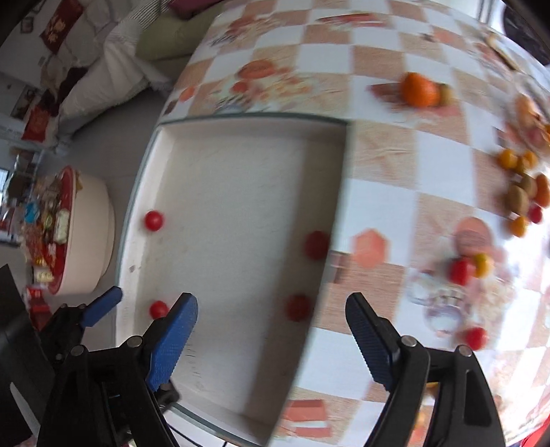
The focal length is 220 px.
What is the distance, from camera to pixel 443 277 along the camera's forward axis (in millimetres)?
141

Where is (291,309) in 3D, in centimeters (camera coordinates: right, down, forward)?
(1.3, 6.9, 16.8)

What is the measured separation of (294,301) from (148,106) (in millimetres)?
1597

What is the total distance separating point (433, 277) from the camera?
144mm

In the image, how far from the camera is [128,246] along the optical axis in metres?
0.20

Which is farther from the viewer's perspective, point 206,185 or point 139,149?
point 139,149

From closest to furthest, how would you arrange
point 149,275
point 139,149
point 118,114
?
point 149,275
point 139,149
point 118,114

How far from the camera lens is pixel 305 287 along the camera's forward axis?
17.0 cm

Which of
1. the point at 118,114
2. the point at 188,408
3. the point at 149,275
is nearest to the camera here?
the point at 188,408

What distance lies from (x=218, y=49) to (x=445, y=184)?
359mm

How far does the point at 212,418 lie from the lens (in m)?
0.15

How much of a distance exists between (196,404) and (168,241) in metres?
0.18

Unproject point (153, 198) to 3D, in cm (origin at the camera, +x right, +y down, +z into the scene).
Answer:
(-13.9, -3.1, 22.8)

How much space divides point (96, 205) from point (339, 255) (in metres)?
1.26

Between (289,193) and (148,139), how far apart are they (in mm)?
1291

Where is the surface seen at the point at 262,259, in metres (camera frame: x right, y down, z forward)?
(-0.010, 0.030, 0.184)

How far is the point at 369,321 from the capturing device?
8.2 cm

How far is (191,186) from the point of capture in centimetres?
22.0

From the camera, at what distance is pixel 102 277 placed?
1.05m

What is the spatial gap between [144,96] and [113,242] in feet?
3.52

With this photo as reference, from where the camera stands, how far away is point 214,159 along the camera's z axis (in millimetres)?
218

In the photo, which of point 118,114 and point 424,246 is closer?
point 424,246

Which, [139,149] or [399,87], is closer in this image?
[399,87]
